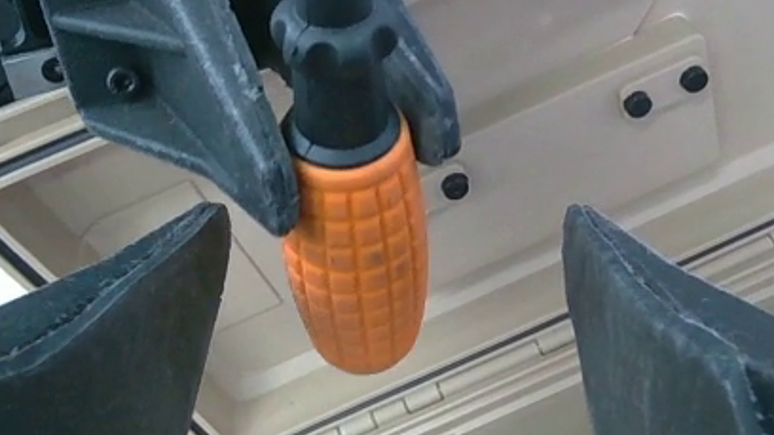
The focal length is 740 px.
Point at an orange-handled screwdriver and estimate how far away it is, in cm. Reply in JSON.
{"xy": [357, 244], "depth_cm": 12.6}
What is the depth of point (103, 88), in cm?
15.7
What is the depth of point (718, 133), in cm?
37.9
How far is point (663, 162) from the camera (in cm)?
37.8
